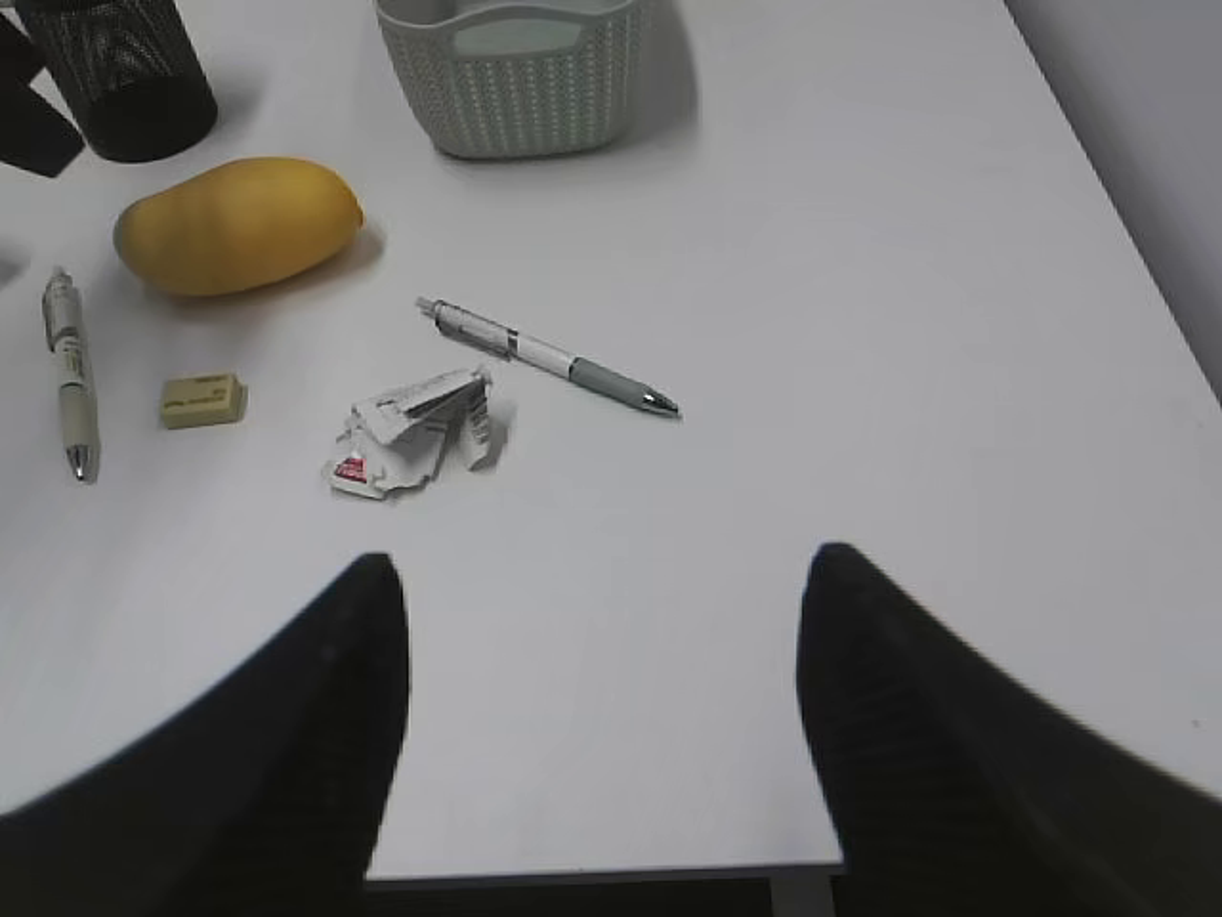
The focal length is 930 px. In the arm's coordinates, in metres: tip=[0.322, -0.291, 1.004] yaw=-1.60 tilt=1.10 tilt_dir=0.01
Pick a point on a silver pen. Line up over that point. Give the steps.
Silver pen: pixel (464, 325)
Spot straight below the gripper: below the picture
Error right in the picture: about -0.077 m
Error up in the picture: about 0.264 m
Picture right, in the arm's axes = (cos(yaw), sin(yaw)) = (cos(-1.60), sin(-1.60)) = (-0.029, -1.000)
Picture up, in the arm's axes = (-sin(yaw), cos(yaw)) = (1.000, -0.029)
Move = error right * picture right + error up * picture up = -0.077 * (-0.029, -1.000) + 0.264 * (1.000, -0.029) = (0.266, 0.069) m
Target = tip + move = (0.322, -0.291) + (0.266, 0.069) = (0.588, -0.222) m
Length of the move = sqrt(0.266^2 + 0.069^2) = 0.275 m
Lined up already (within 0.02 m)? 0.275 >= 0.02, so no
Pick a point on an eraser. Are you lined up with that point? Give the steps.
Eraser: pixel (201, 400)
Spot straight below the gripper: below the picture
Error right in the picture: about -0.193 m
Error up in the picture: about 0.221 m
Picture right, in the arm's axes = (cos(yaw), sin(yaw)) = (cos(-1.60), sin(-1.60)) = (-0.029, -1.000)
Picture up, in the arm's axes = (-sin(yaw), cos(yaw)) = (1.000, -0.029)
Move = error right * picture right + error up * picture up = -0.193 * (-0.029, -1.000) + 0.221 * (1.000, -0.029) = (0.227, 0.187) m
Target = tip + move = (0.322, -0.291) + (0.227, 0.187) = (0.549, -0.104) m
Length of the move = sqrt(0.227^2 + 0.187^2) = 0.294 m
Lined up (within 0.02 m)? 0.294 >= 0.02, so no
